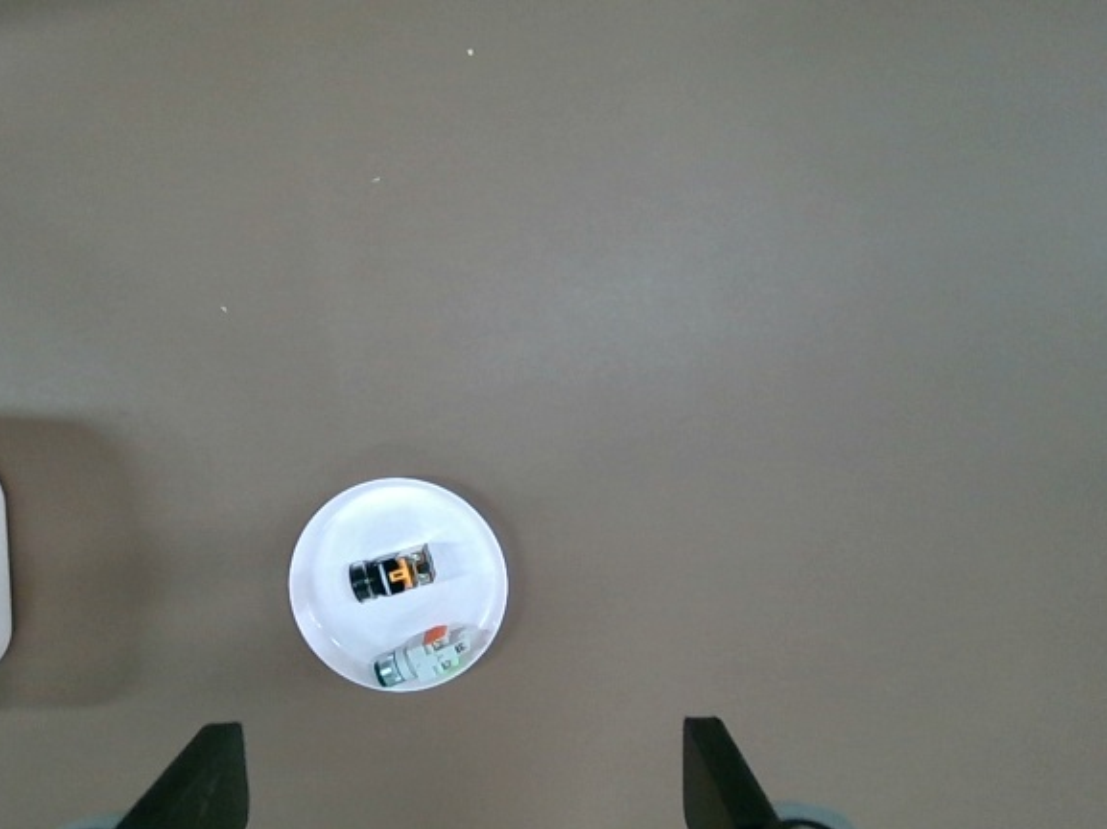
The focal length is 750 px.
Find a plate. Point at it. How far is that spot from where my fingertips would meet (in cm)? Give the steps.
Where the fingertips would meet: pixel (463, 733), depth ≈ 16.4 cm
Plate: pixel (378, 519), depth ≈ 63.4 cm
Forward = object depth - fingertip depth = 63.4 - 16.4 = 47.0 cm
Right of the fingertips ≈ -10.3 cm
Down from the fingertips ≈ -1.2 cm
Straight-line distance = sqrt(forward^2 + right^2 + down^2) = sqrt(47.0^2 + (-10.3)^2 + (-1.2)^2) = 48.1 cm
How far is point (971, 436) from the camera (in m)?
0.632
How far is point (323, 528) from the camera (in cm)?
63.1
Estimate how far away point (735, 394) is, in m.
0.630
